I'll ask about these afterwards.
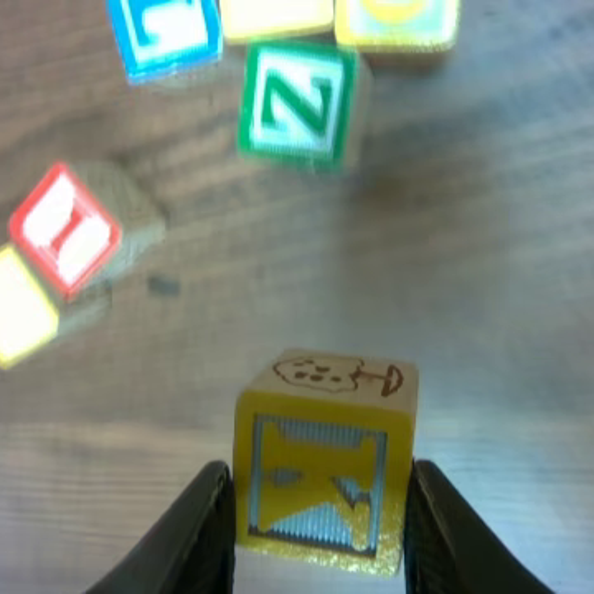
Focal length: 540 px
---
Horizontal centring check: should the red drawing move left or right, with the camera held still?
right
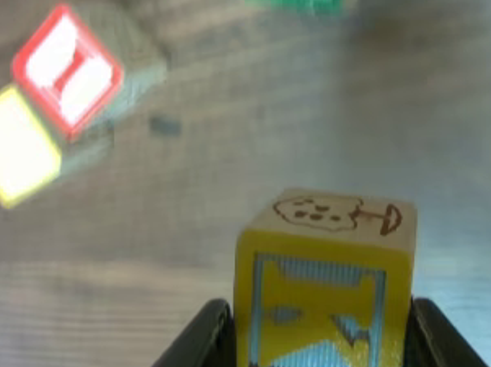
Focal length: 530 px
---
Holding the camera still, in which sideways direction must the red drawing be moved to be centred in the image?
right
